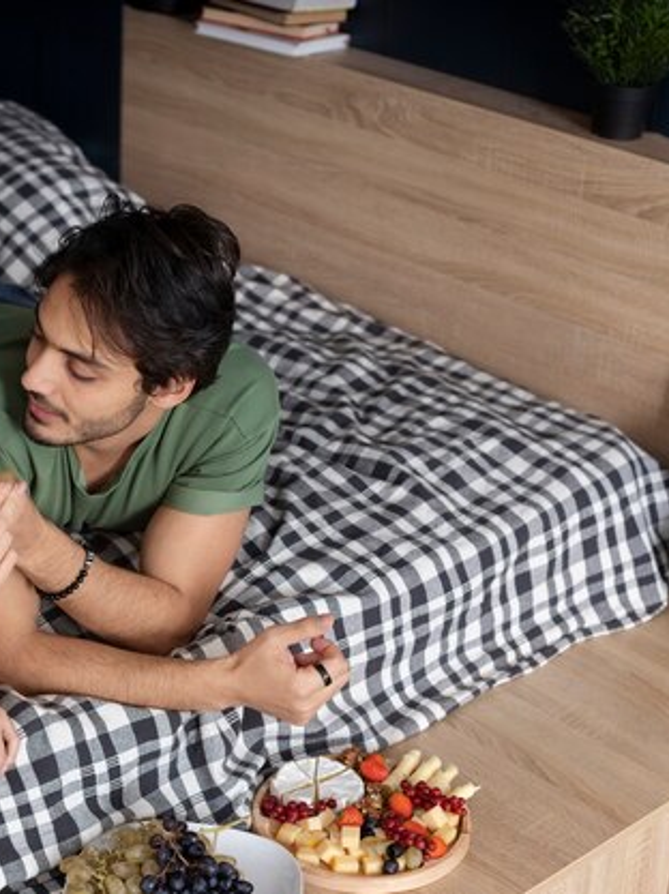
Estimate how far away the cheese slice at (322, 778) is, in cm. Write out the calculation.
Edge pixels: (269, 780), (364, 787)
Real size ≈ 9.8 cm
Size in pixels = √((364 - 269)² + (787 - 780)²) = 95 px
Focal length ≈ 1830 px
Depth = focal length · real size / size in pixels = 1830 · 9.8 / 95 = 188.8 cm
